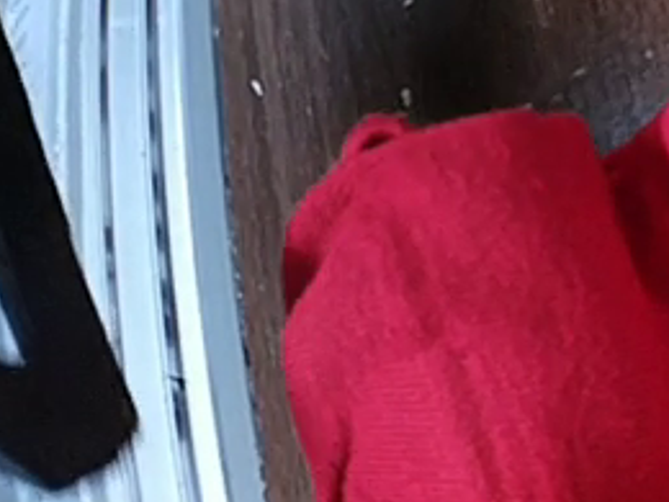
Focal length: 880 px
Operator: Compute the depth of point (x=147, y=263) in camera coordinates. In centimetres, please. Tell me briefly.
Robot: Somewhere near 20.9 centimeters.
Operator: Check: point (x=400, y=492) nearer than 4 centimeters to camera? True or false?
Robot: False.
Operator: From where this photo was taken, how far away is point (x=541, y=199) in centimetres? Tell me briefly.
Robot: Around 8.7 centimeters.
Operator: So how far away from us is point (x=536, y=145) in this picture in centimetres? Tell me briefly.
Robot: Close to 8.9 centimeters.
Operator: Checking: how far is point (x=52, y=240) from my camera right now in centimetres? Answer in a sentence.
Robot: The depth is 10.9 centimeters.
